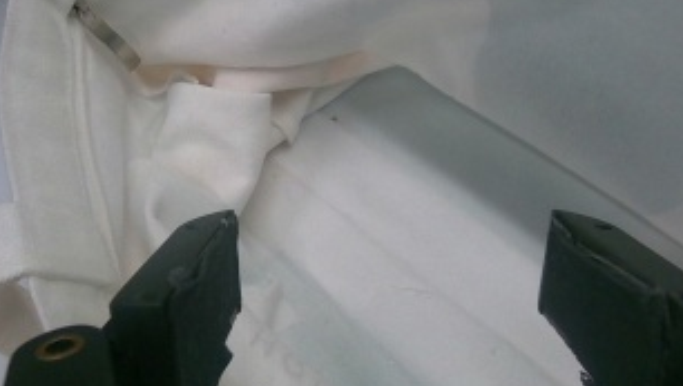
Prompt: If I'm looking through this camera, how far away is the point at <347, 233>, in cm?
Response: 21.0

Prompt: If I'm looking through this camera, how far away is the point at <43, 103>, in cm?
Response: 16.4

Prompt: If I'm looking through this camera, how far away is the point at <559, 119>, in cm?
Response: 18.4

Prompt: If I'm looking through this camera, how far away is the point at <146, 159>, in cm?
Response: 20.1

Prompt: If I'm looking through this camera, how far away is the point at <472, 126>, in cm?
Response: 22.8

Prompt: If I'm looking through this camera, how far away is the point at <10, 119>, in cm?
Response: 15.1

